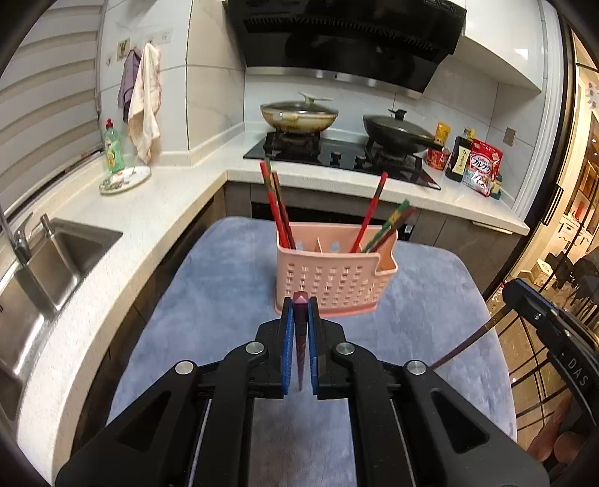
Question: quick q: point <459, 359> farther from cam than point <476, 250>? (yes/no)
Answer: No

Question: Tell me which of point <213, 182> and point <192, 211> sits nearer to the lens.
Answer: Point <192, 211>

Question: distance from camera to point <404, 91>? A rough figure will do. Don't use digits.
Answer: Eighty-eight centimetres

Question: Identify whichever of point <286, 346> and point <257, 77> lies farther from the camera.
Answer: Point <257, 77>

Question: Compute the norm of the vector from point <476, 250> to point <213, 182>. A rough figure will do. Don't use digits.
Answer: One hundred six centimetres

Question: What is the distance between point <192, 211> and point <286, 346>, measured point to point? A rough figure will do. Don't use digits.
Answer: Fifty-two centimetres

